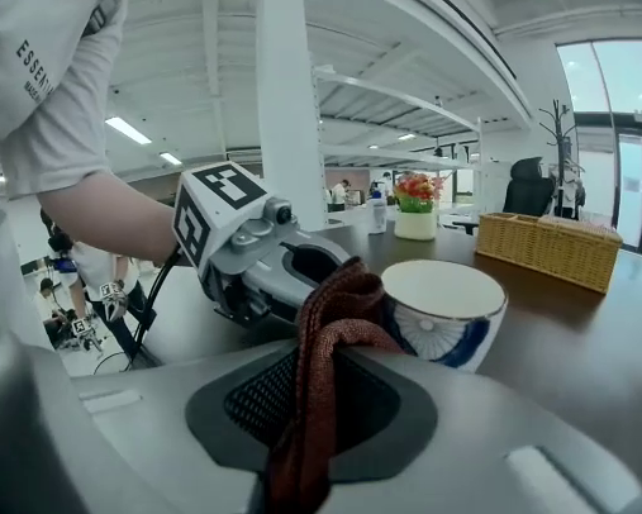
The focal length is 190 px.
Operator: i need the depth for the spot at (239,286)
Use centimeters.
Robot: 15.8 centimeters
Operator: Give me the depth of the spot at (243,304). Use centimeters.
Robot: 17.2 centimeters
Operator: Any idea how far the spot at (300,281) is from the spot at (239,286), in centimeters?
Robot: 5.8 centimeters
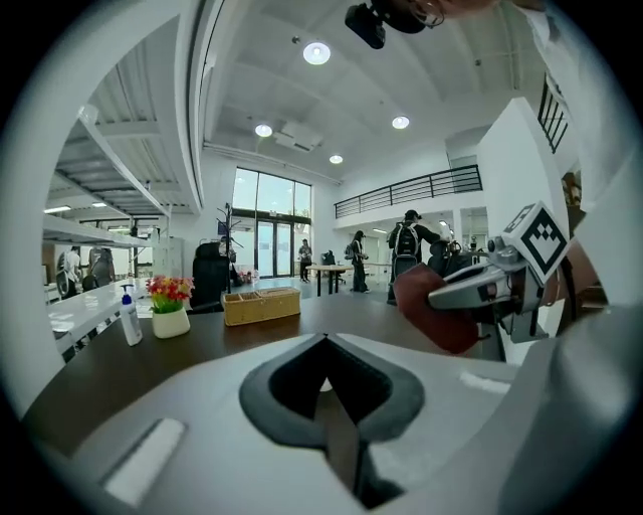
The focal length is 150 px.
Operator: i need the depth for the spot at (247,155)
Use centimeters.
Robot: 442.4 centimeters
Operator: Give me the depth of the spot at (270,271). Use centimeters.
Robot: 563.3 centimeters
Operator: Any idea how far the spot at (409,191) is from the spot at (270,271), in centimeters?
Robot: 560.8 centimeters
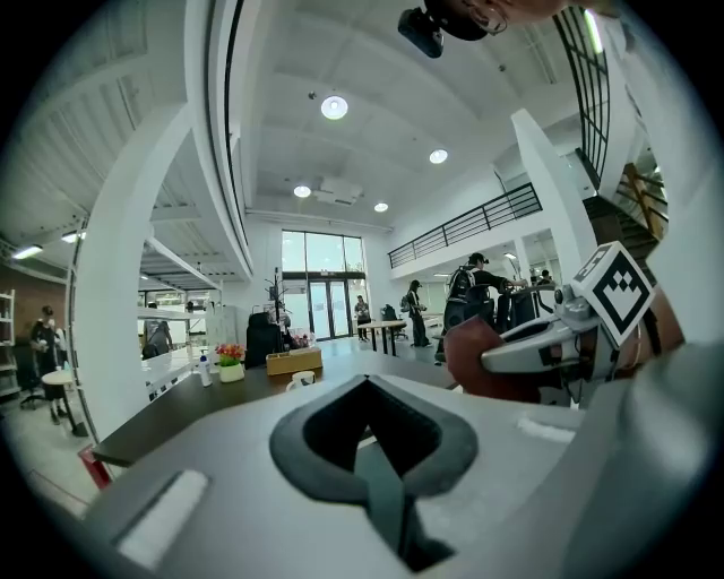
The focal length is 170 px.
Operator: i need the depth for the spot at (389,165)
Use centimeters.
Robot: 431.7 centimeters
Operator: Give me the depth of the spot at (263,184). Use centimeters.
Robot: 454.7 centimeters
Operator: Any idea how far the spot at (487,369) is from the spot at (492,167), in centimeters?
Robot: 573.1 centimeters
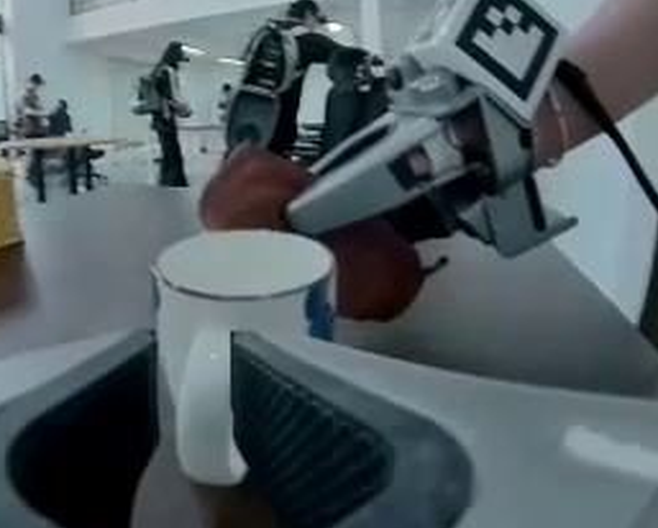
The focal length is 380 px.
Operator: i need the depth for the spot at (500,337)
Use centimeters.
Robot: 28.0 centimeters
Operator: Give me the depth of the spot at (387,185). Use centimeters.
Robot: 20.9 centimeters
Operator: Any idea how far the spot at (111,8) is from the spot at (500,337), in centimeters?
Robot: 628.0 centimeters
